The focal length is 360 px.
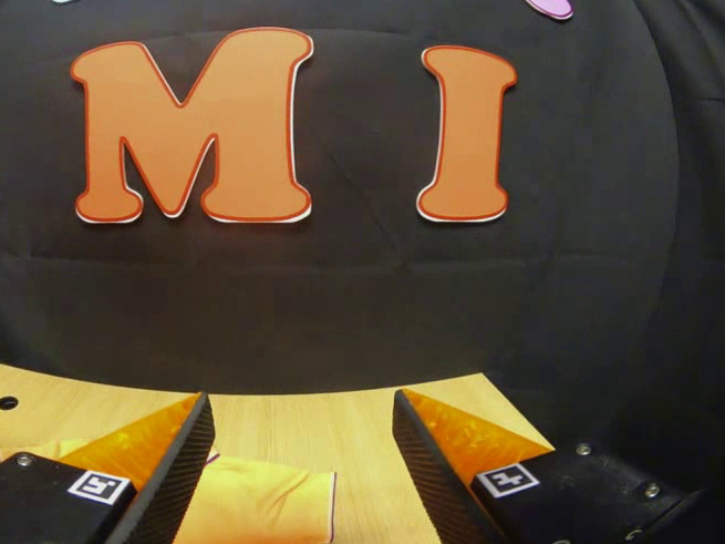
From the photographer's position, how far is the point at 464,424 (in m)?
0.117

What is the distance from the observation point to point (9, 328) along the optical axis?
0.417m

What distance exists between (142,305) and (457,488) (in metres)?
0.547

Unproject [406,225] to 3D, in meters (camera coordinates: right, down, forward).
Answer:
(0.065, -0.075, 0.510)

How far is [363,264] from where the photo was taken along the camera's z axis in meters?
0.518

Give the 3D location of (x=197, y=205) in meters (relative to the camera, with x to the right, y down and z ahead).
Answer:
(-0.221, -0.101, 0.434)

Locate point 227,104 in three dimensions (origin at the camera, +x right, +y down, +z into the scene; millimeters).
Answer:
(-169, -248, 393)

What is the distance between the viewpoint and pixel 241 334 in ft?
1.744

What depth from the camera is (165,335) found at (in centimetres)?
51.0

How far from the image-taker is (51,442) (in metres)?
0.331

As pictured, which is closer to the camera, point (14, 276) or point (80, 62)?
point (80, 62)

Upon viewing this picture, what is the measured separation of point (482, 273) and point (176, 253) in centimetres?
47.7

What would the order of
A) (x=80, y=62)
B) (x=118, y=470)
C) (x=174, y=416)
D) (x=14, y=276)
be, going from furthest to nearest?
1. (x=14, y=276)
2. (x=80, y=62)
3. (x=174, y=416)
4. (x=118, y=470)

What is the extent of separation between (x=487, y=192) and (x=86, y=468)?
567mm

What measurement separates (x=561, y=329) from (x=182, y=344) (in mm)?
729

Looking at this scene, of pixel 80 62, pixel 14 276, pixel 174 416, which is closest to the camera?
pixel 174 416

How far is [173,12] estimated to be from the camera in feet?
1.059

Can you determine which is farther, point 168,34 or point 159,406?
point 159,406

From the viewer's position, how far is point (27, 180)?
1.163 feet

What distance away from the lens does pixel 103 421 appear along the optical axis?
425 millimetres

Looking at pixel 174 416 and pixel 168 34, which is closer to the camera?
pixel 174 416

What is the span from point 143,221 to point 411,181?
0.388 m

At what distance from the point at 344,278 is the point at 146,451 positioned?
1.447 feet
